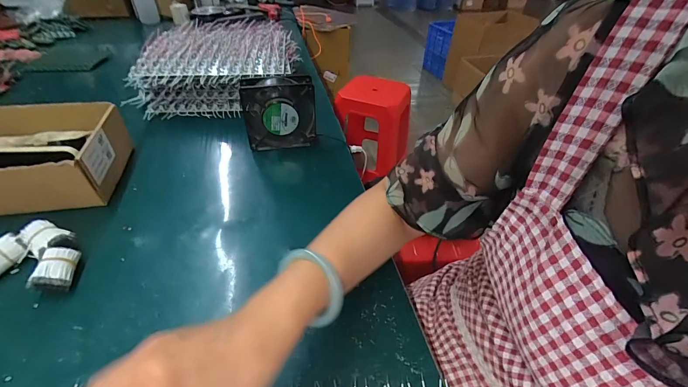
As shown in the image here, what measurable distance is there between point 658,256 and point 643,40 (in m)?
0.12

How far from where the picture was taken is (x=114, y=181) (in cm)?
52.5

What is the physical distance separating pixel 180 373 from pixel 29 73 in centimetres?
118.8

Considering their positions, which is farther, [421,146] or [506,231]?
[421,146]

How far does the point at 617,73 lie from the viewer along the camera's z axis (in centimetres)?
18.4

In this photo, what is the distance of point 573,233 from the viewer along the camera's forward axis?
20.2 cm

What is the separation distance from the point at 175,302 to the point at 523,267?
0.36 metres

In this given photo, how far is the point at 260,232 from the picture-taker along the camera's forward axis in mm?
462

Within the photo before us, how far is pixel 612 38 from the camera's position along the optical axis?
0.606 ft

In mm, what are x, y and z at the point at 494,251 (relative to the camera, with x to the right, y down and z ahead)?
(130, 50, 278)

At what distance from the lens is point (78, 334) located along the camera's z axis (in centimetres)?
34.4

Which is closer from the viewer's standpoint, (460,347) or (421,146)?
(421,146)

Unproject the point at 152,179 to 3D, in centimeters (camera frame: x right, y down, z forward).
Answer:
(-32.4, -2.3, 54.8)

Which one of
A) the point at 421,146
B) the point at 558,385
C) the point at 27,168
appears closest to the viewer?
the point at 558,385

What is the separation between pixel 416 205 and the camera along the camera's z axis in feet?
1.14

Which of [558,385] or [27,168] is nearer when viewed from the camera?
[558,385]

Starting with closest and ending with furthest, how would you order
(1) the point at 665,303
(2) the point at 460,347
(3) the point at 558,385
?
1. (1) the point at 665,303
2. (3) the point at 558,385
3. (2) the point at 460,347

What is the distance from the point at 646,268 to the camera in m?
0.17

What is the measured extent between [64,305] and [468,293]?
47.1 centimetres

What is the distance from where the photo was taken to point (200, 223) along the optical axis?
47.3 cm

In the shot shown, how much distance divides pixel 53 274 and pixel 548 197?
497mm

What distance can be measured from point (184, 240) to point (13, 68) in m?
0.97

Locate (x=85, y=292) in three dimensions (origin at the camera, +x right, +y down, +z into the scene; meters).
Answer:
(-0.306, 0.117, 0.382)
